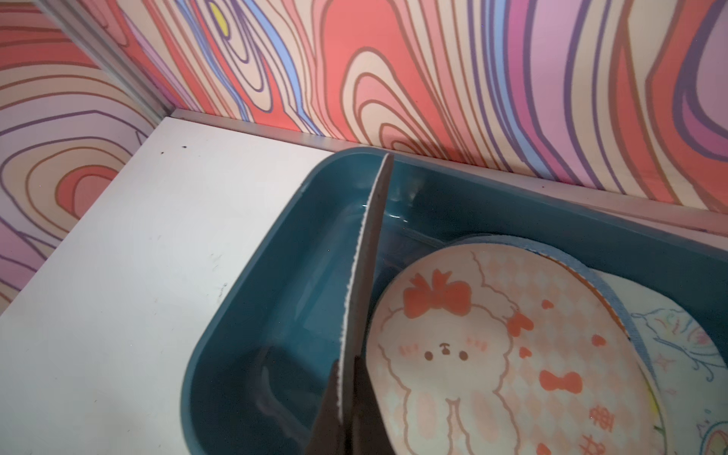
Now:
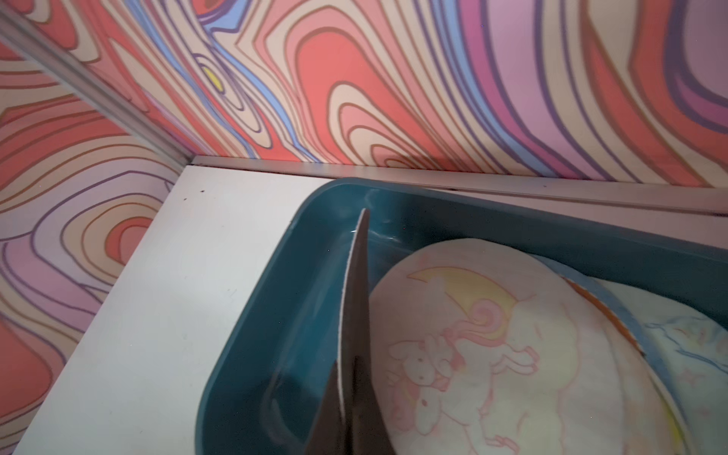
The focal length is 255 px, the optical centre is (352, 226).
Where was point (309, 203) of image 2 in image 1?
[324, 167]
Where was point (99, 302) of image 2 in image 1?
[42, 257]
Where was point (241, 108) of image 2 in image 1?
[245, 60]
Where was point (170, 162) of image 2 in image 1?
[145, 110]
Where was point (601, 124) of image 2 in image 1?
[607, 132]
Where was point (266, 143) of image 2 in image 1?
[265, 105]
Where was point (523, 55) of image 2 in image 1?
[556, 51]
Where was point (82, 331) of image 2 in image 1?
[17, 289]
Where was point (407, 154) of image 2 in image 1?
[417, 138]
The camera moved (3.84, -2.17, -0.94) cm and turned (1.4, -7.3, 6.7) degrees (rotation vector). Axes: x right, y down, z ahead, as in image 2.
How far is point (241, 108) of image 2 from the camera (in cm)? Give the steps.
Same point in image 1: (245, 60)
Lens distortion: small, but non-square pixels can throw off triangulation
Estimated depth ≈ 34.9 cm
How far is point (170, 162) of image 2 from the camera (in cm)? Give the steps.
Same point in image 1: (145, 110)
Lens distortion: small
Without the rotation = (145, 110) rotated by (-1.4, 7.3, -6.7) degrees = (185, 148)
Shift in x = 185 - 170 = 15 px
Pixels from centre = 185 - 352 = -167 px
Depth = (focal length · move right - pixels from centre · move ahead) / shift = (255 · 3.84 - (-167) · (-0.94)) / 15 = (979.2 - 156.98) / 15 = 822.22 / 15 = 54.8 cm
